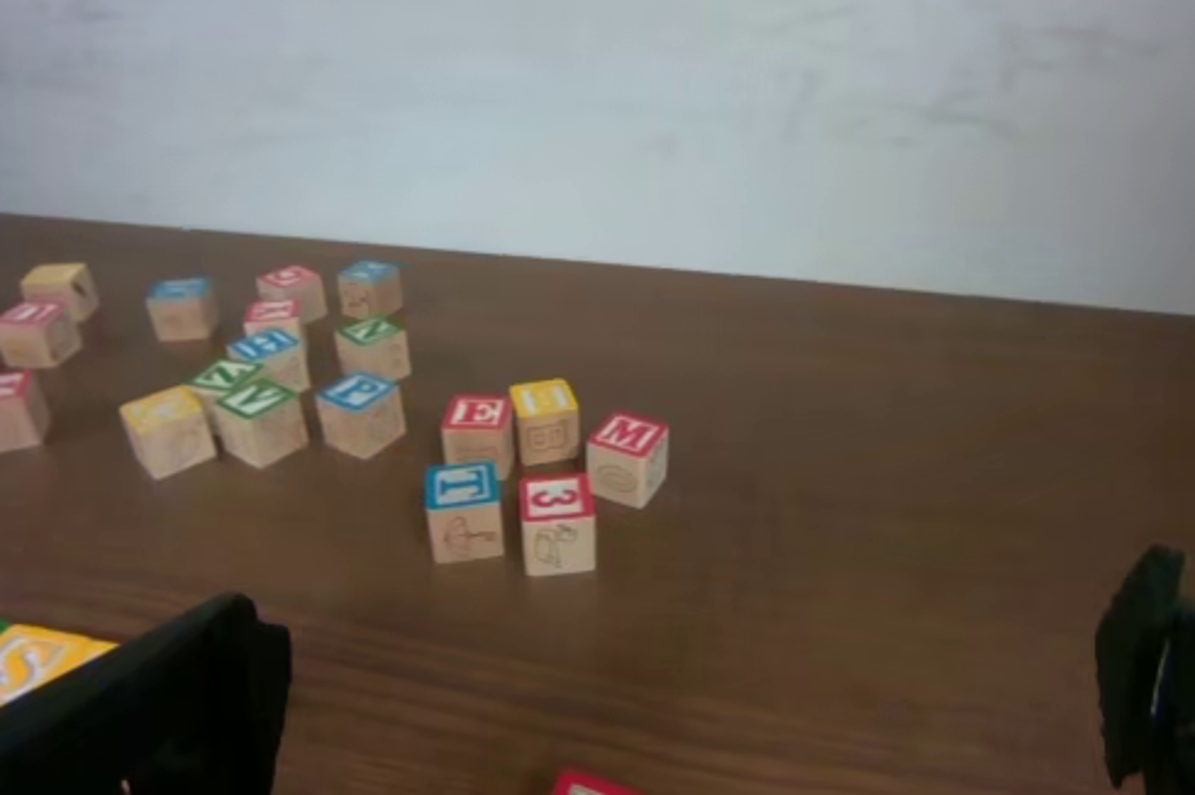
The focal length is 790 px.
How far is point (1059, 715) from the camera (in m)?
0.28
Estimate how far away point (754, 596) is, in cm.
33.3
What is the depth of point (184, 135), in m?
0.64
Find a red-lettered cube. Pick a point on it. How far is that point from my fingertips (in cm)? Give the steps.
Where the fingertips would meet: at (649, 643), depth ≈ 9.5 cm
Red-lettered cube: at (627, 442), depth ≈ 37.8 cm
Ahead = object depth - fingertip depth = 37.8 - 9.5 = 28.3 cm
Right of the fingertips ≈ -1.1 cm
Down from the fingertips ≈ 0.8 cm
Distance = sqrt(ahead^2 + right^2 + down^2) = sqrt(28.3^2 + (-1.1)^2 + 0.8^2) = 28.3 cm
